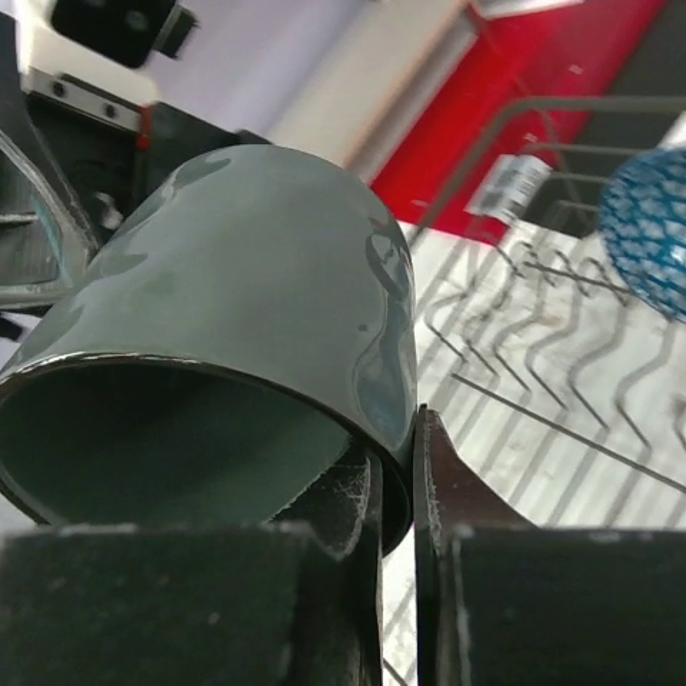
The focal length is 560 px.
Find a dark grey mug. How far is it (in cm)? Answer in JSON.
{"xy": [232, 343], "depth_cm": 9.7}
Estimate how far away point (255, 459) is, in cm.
16.1
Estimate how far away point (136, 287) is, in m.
0.105
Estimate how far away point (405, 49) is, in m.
0.668
